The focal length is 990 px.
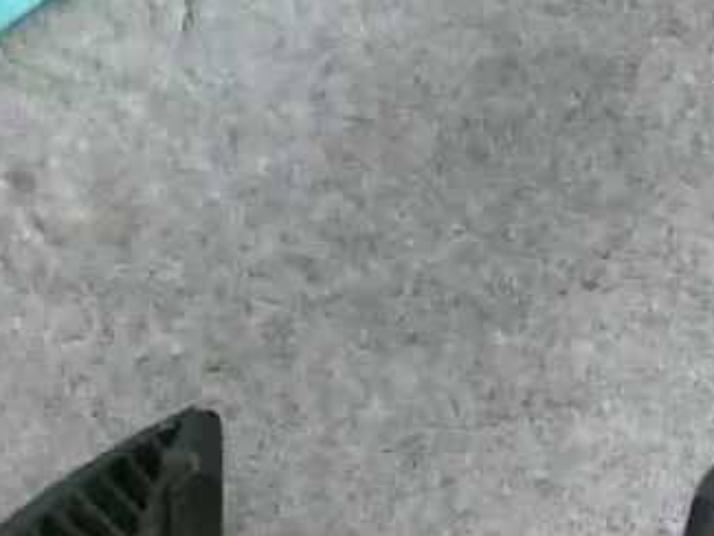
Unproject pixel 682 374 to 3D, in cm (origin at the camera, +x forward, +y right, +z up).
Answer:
(30.9, 9.9, -3.2)

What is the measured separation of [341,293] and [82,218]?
0.075m

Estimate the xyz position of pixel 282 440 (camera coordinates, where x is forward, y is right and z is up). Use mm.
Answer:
(282, -21, -49)

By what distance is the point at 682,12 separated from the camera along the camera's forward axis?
0.979 feet

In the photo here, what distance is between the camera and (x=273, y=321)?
0.913 ft

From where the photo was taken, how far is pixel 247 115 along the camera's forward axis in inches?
10.70

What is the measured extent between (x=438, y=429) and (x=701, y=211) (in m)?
0.103

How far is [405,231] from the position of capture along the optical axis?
285 millimetres

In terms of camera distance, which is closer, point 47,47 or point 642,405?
point 47,47

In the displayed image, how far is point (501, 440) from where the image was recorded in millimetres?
297

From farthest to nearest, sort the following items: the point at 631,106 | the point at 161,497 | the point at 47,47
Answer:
the point at 631,106, the point at 47,47, the point at 161,497

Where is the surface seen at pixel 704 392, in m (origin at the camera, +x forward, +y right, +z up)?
(0.311, 0.106, -0.038)

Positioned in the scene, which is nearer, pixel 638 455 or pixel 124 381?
pixel 124 381

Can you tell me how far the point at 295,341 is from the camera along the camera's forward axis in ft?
0.919

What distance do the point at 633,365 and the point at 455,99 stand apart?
0.097 meters

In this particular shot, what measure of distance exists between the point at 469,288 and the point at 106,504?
19.4 cm

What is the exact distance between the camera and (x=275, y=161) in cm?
27.5

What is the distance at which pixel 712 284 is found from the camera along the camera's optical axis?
30.8cm

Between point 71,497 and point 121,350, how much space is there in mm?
169

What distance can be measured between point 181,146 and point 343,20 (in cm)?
5.7

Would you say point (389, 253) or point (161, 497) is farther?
point (389, 253)

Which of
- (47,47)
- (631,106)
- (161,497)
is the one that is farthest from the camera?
(631,106)

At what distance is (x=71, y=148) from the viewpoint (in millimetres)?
262
